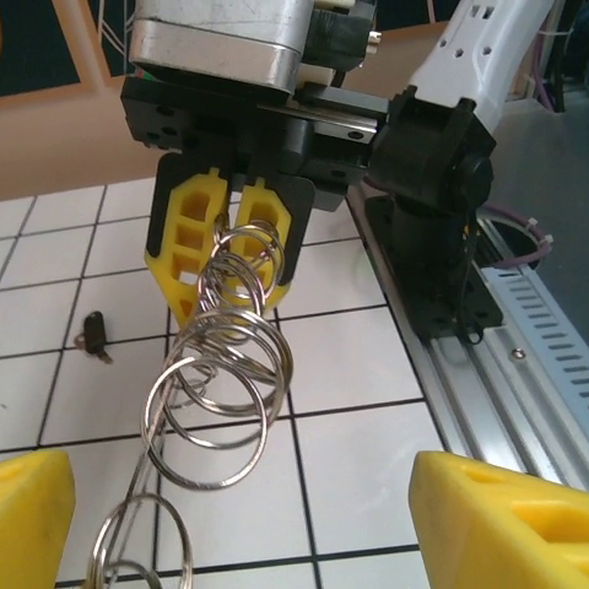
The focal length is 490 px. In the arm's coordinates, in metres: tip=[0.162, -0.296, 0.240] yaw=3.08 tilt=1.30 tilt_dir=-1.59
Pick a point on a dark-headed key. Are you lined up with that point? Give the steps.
Dark-headed key: at (96, 335)
Spot straight below the gripper: below the picture
Offset right in the picture: about -0.164 m
Offset up in the picture: about 0.257 m
Picture right, in the arm's axes = (cos(yaw), sin(yaw)) = (cos(3.08), sin(3.08)) = (-0.998, 0.062)
Picture up, in the arm's axes = (-sin(yaw), cos(yaw)) = (-0.062, -0.998)
Move = offset right * picture right + offset up * picture up = -0.164 * (-0.998, 0.062) + 0.257 * (-0.062, -0.998) = (0.148, -0.267) m
New position = tip + move = (0.162, -0.296) + (0.148, -0.267) = (0.310, -0.563) m
Distance to move = sqrt(0.148^2 + (-0.267)^2) = 0.305 m
Lined up (within 0.02 m)? 0.305 >= 0.02, so no
